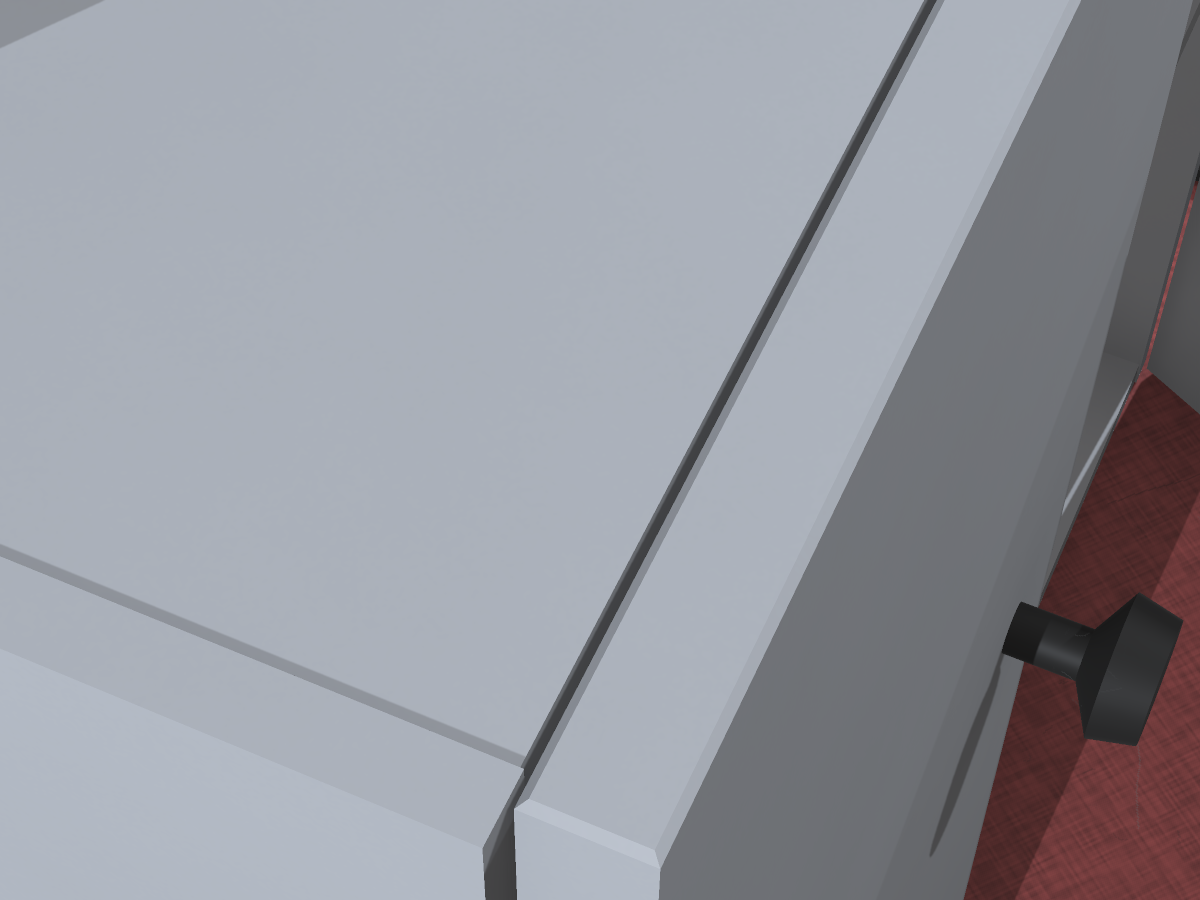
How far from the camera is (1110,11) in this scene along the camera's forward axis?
33.5 cm

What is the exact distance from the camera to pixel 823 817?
350 mm

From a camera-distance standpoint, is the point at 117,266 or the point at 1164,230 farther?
the point at 1164,230

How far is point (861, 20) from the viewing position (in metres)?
0.304

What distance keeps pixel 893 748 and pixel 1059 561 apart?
0.401 metres

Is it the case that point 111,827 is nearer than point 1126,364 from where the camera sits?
Yes

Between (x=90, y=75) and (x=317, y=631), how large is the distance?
72mm

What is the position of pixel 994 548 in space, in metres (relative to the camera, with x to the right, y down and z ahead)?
(0.060, 0.015, 0.436)

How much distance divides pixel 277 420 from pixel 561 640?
0.036 meters

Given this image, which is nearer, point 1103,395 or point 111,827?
point 111,827

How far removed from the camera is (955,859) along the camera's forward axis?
0.599 metres

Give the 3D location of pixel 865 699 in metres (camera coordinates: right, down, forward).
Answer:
(0.032, 0.030, 0.348)

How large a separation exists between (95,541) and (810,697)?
0.079 metres

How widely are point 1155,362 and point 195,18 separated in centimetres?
55.4

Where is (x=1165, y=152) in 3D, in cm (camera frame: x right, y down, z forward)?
(14.6, -7.7, 74.8)

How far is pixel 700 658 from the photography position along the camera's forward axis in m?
0.260

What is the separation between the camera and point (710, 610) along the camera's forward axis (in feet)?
0.863

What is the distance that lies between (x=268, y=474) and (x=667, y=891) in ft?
0.178

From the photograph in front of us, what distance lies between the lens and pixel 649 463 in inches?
10.72

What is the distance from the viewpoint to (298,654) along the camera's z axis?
26.0 centimetres

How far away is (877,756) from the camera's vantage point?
1.259ft
